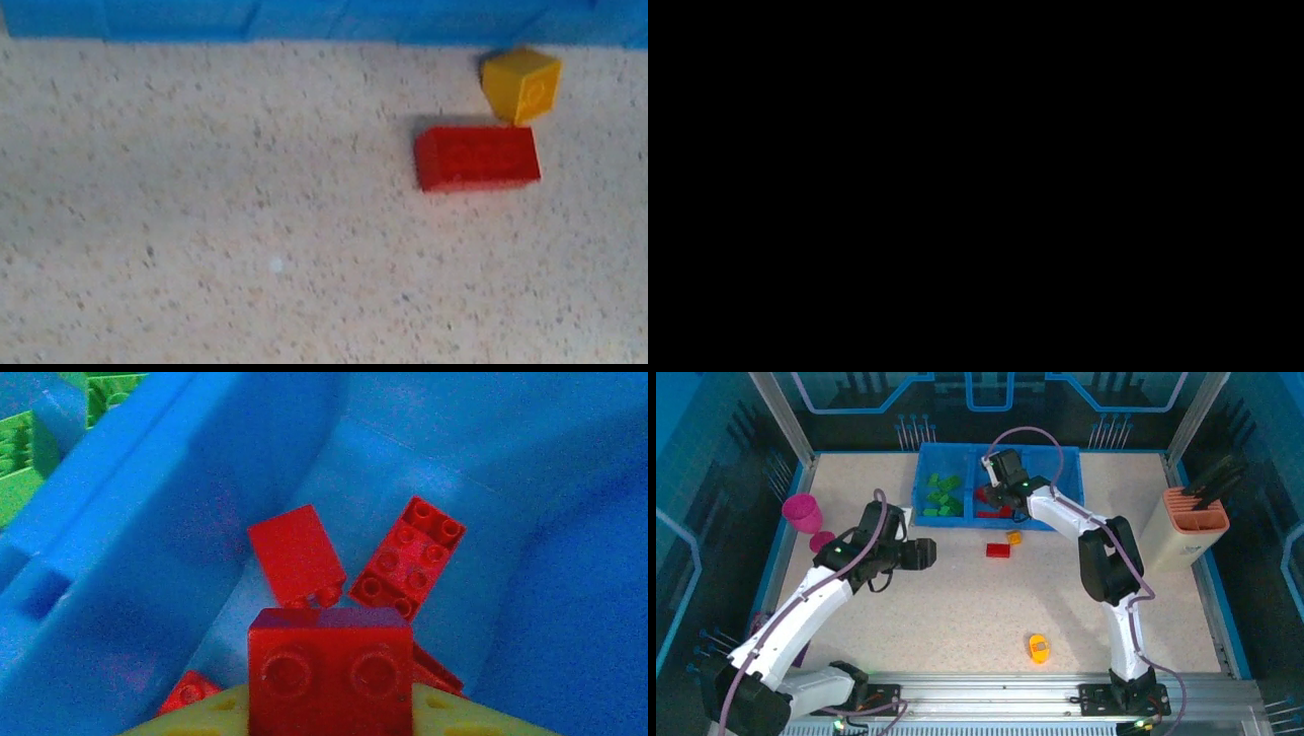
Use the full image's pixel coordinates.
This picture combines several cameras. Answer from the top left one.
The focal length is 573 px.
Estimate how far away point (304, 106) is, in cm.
31.3
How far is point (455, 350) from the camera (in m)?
0.308
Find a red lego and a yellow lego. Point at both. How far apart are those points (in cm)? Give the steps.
Red lego: pixel (475, 157), depth ≈ 30.7 cm
Yellow lego: pixel (522, 82), depth ≈ 31.5 cm
Gap in the image plane ≈ 5.3 cm
Depth gap = 31.5 − 30.7 = 0.8 cm
Total distance = √(gap in the image plane² + depth gap²) = √(5.3² + 0.8²) = 5.4 cm
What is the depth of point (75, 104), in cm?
28.3
